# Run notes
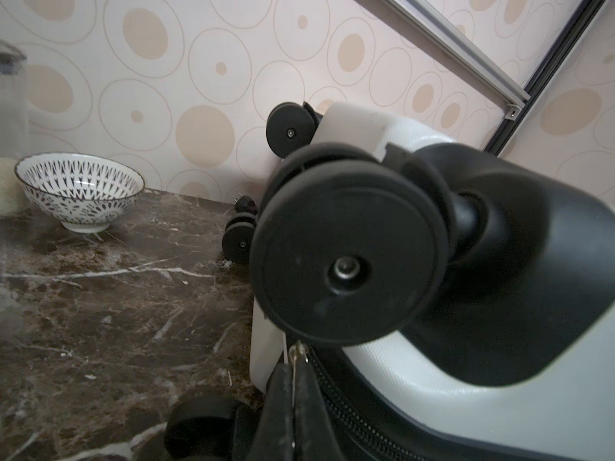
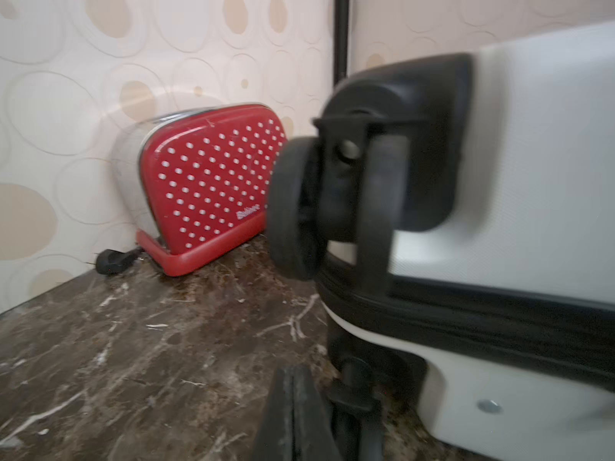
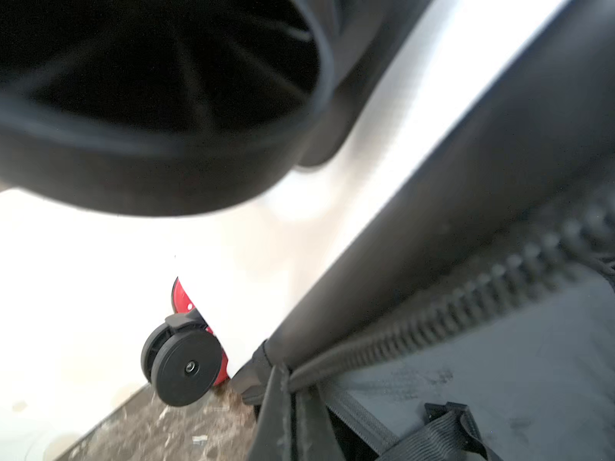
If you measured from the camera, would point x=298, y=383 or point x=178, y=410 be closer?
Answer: point x=298, y=383
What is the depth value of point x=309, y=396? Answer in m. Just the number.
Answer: 0.075
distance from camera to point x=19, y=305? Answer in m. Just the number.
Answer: 0.388
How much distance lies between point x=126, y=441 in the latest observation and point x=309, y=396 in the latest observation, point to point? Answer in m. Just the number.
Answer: 0.496
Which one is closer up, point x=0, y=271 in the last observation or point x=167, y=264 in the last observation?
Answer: point x=0, y=271 in the last observation
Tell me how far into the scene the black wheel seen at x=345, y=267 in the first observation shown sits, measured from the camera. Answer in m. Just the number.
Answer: 0.079
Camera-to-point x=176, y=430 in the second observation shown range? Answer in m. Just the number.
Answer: 0.217
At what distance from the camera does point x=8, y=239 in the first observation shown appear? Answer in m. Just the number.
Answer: 0.238
